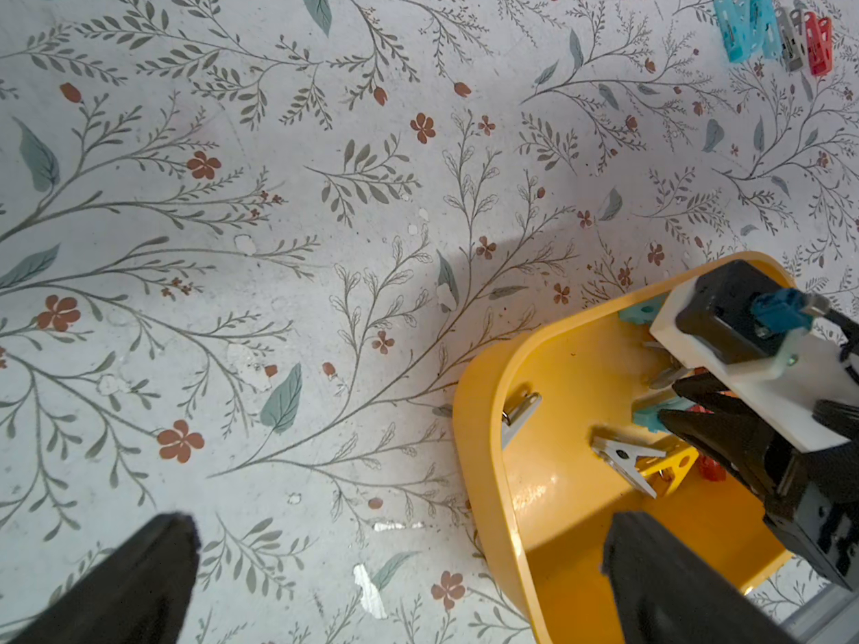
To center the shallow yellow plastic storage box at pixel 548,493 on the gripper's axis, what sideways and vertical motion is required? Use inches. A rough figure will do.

Move 3 inches to the right and 6 inches down.

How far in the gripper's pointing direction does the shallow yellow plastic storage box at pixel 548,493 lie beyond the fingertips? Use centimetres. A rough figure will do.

About 13 centimetres along the axis.

